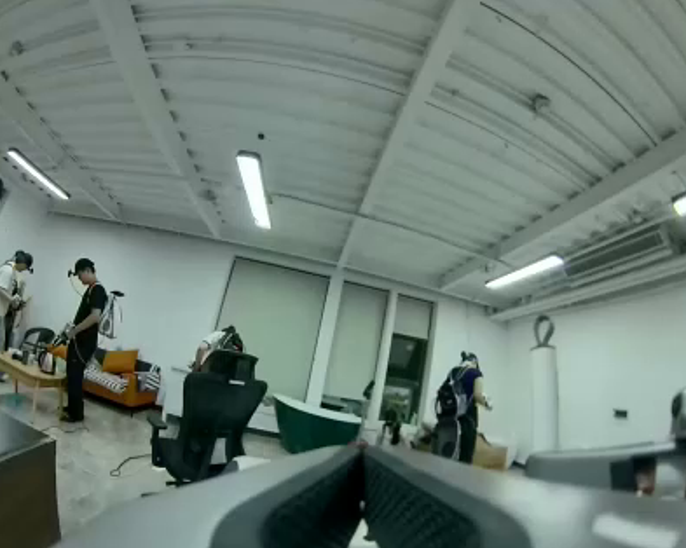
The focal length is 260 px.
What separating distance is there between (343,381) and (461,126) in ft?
11.287

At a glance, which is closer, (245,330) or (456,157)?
(456,157)

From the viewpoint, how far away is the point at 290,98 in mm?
1724

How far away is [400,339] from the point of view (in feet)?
13.463

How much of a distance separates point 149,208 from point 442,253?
427.4cm

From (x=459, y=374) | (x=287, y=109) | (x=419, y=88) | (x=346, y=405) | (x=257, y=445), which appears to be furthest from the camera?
(x=346, y=405)

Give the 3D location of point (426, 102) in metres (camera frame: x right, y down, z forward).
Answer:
(0.532, -1.147, 1.570)

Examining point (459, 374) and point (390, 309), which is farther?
point (390, 309)

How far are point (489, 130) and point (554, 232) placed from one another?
126.8cm

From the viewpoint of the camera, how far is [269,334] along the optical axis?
3697 mm

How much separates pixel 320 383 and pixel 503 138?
349.5cm

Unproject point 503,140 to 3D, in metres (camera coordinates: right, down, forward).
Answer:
(1.142, -1.008, 1.669)

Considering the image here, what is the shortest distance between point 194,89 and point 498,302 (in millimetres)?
4874

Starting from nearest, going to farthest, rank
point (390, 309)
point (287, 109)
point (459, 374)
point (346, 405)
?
1. point (287, 109)
2. point (459, 374)
3. point (346, 405)
4. point (390, 309)

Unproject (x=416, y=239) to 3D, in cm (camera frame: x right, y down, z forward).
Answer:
(91.2, -43.9, 323.8)

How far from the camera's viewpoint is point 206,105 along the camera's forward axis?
180.1 cm

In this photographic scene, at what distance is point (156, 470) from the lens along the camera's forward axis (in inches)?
58.30

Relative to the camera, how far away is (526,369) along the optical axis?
3.510 meters

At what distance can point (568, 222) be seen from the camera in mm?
1942

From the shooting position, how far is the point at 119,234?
3611mm

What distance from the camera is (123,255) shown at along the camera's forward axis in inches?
138.87

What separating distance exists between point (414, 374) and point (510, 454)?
74.87 inches

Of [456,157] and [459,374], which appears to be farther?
[459,374]
